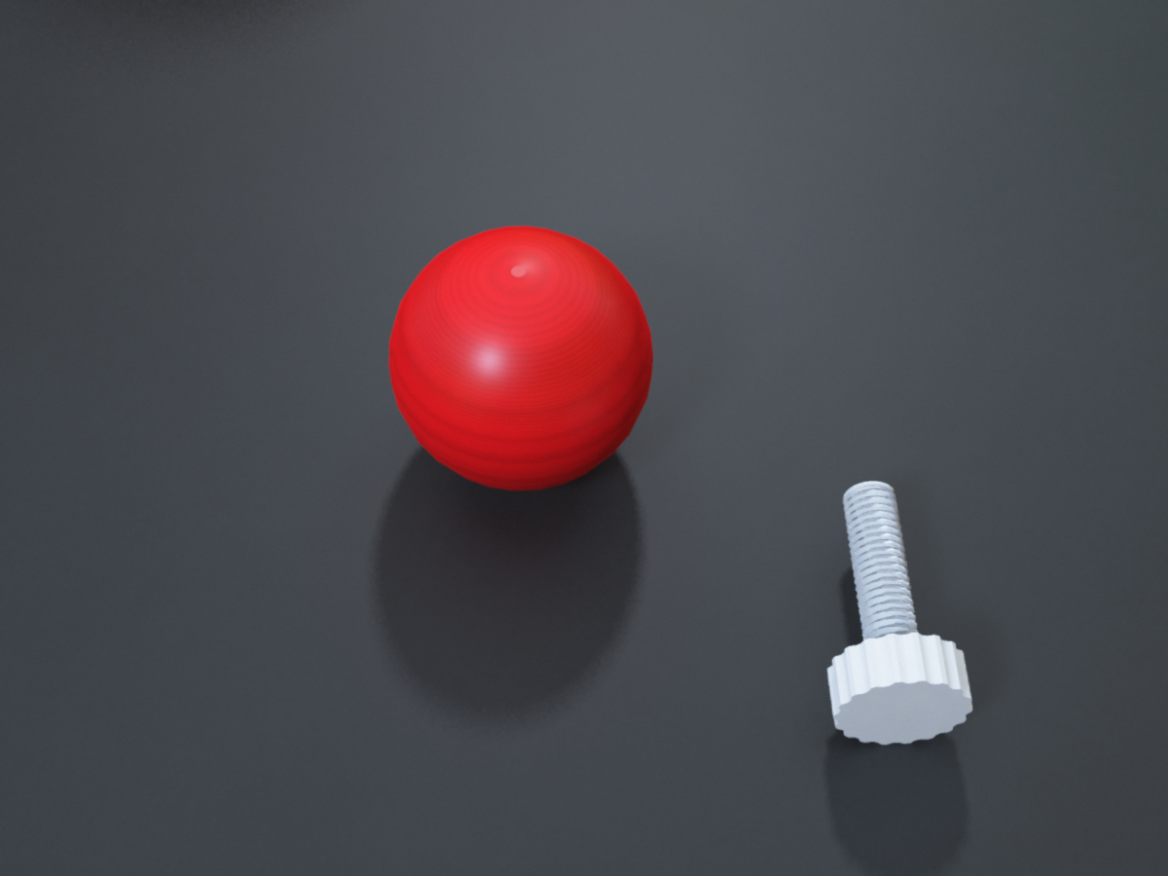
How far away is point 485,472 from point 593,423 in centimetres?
1.8

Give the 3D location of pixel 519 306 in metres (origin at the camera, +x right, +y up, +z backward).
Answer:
(-0.009, 0.019, -0.250)

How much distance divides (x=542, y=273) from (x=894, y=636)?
71mm

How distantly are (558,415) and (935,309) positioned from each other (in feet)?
0.270

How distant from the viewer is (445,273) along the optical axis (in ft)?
0.842

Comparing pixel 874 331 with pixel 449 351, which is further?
pixel 874 331

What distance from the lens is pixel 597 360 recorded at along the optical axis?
0.828 feet

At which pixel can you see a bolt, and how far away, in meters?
[893,657], 0.240 meters

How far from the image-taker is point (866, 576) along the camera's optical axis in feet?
0.840

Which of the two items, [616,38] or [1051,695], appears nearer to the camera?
[1051,695]

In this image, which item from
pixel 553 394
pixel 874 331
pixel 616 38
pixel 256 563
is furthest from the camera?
pixel 616 38

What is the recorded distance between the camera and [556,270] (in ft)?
0.832

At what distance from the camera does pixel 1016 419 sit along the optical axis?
28.7cm

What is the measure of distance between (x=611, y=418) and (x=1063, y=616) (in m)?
0.075

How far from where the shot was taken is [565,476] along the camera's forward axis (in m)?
0.263

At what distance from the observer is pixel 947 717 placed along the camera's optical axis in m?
0.247

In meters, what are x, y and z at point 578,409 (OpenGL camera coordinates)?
(-0.001, 0.004, -0.253)

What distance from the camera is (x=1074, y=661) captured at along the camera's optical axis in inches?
10.31
